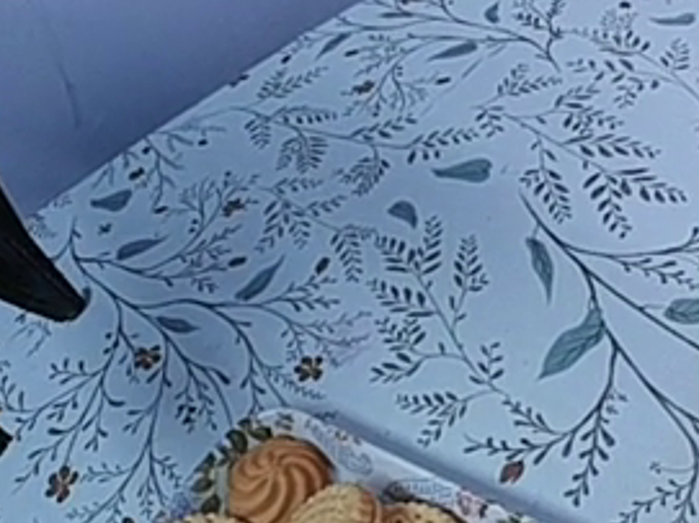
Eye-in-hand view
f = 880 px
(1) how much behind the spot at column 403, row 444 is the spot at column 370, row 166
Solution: 13.4 cm
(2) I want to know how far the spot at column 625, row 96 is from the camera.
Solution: 44.3 cm
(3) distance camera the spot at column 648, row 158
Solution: 40.3 cm
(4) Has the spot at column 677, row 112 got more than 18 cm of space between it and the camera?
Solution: yes
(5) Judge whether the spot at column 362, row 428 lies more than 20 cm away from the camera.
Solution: yes
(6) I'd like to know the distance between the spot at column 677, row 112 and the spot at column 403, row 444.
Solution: 22.3 cm
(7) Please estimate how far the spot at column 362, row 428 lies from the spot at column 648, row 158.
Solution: 18.9 cm
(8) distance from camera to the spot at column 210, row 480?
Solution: 33.7 cm
